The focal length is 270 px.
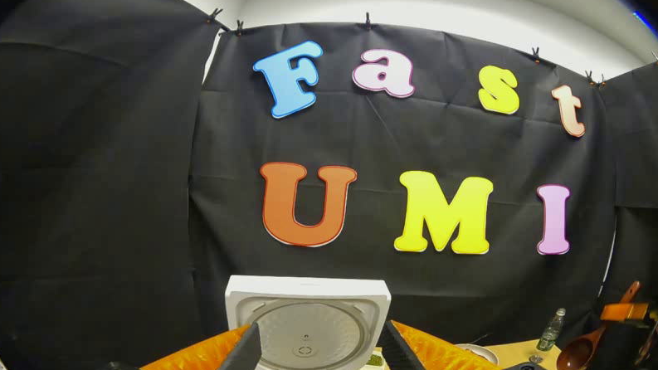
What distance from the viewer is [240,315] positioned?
0.974 feet

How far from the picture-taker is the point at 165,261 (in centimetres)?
69.1

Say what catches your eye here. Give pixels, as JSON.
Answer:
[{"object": "dark brown wooden spoon", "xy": [579, 356]}, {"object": "clear plastic bottle", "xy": [550, 329]}]

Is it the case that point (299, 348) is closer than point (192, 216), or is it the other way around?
point (299, 348)

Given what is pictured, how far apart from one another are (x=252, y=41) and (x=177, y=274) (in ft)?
3.331

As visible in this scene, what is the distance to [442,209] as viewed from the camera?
78.1 centimetres

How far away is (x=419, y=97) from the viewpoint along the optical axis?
82.6 cm

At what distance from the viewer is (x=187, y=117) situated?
2.579 feet

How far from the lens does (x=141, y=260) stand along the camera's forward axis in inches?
23.95

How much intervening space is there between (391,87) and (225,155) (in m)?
0.617

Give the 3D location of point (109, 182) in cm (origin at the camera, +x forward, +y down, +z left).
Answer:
(52.8, -2.6, 58.7)

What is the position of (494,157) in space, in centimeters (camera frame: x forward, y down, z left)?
(76.6, -12.1, -55.7)

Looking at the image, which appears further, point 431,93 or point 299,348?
point 431,93

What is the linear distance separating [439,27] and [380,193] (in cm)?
83.8

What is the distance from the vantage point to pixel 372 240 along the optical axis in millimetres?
798

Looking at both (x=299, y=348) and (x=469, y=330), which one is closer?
(x=299, y=348)

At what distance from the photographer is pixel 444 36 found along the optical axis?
2.679ft

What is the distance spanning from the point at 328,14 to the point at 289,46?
25.2 cm
